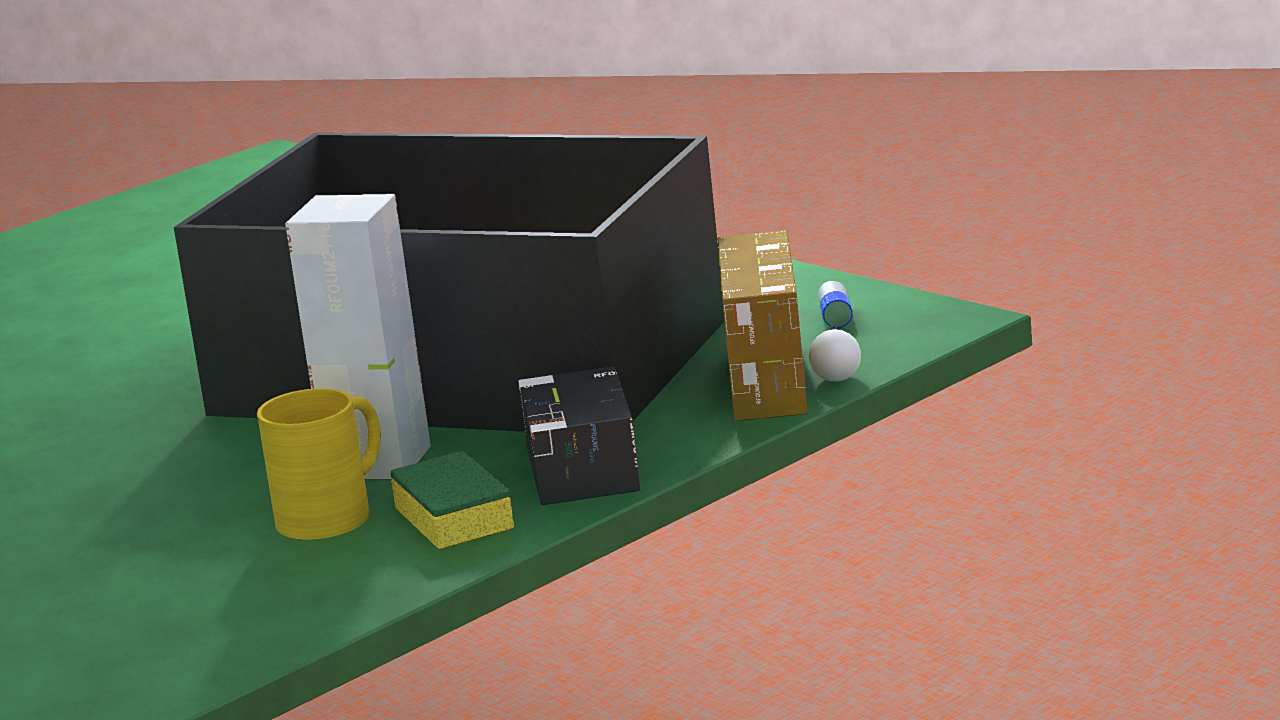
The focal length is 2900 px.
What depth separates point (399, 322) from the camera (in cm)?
228.3

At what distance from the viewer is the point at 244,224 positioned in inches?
98.66

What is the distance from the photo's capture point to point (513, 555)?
2138 mm

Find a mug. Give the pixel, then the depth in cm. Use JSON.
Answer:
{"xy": [317, 461], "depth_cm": 218.2}

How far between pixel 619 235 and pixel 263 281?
0.308 meters

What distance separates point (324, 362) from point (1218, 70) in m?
3.666

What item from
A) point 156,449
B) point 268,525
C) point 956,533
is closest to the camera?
point 268,525

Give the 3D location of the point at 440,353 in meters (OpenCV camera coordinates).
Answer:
(-0.162, -0.005, 2.362)

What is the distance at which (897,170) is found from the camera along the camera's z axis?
17.218 feet

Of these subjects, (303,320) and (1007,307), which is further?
(1007,307)

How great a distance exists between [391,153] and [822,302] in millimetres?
414

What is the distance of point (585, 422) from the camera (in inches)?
86.64

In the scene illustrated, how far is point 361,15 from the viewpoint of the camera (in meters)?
6.181

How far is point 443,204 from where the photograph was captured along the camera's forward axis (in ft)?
8.545

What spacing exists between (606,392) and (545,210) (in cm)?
35.7

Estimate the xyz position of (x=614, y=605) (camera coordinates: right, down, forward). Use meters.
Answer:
(-0.032, 0.312, 3.688)

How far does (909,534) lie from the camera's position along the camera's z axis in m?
3.794

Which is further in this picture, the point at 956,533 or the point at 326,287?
the point at 956,533
